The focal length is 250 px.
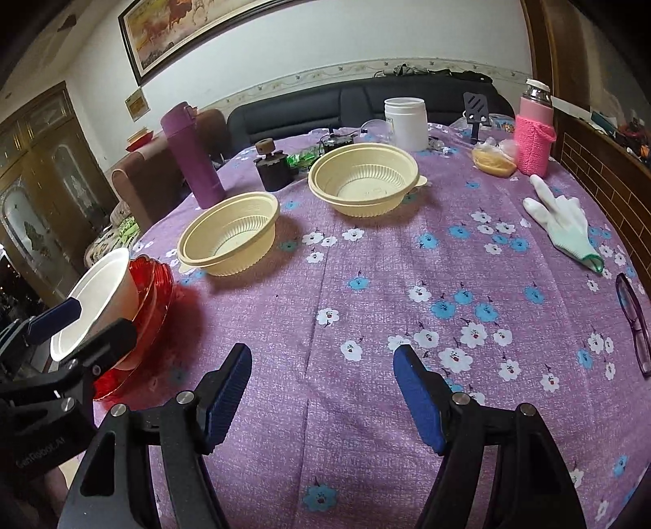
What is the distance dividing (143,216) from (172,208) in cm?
19.9

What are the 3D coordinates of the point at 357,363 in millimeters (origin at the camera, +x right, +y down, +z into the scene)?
(28, 65, 188)

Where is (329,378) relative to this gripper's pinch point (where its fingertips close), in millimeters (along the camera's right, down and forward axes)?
(5, 39, 54)

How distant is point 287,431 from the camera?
160 millimetres

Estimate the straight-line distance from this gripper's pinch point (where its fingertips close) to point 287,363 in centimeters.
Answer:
8.3

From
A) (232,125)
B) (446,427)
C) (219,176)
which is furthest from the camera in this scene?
(232,125)

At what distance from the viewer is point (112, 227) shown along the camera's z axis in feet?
5.872

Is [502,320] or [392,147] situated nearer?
[502,320]

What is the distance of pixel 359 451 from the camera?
0.141m

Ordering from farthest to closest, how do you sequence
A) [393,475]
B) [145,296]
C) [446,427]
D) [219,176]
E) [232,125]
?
[232,125], [219,176], [145,296], [393,475], [446,427]

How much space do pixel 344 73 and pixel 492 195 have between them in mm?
1523

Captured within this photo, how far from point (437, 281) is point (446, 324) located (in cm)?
4.7

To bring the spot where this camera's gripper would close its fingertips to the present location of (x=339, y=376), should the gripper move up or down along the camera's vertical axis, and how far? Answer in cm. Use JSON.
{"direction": "down", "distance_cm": 3.7}

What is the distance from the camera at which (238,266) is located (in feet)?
0.899

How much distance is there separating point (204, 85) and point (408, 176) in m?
2.031

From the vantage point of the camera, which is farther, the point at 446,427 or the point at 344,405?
the point at 344,405

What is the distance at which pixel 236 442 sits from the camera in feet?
0.518

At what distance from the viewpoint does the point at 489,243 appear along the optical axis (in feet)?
0.773

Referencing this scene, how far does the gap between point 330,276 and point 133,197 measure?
138.0 cm

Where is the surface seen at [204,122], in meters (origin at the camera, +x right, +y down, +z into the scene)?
(-0.834, -1.131, 1.375)

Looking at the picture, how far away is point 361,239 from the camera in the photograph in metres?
0.284

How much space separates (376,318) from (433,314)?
0.166 ft

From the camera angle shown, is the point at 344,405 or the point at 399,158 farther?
the point at 399,158

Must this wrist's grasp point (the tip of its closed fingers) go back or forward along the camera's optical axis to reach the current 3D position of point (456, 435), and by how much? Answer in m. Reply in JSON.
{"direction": "back", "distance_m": 0.073}

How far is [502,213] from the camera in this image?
260 millimetres

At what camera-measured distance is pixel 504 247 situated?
0.743 feet

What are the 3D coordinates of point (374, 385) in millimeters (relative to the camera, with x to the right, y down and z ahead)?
(39, 78, 172)
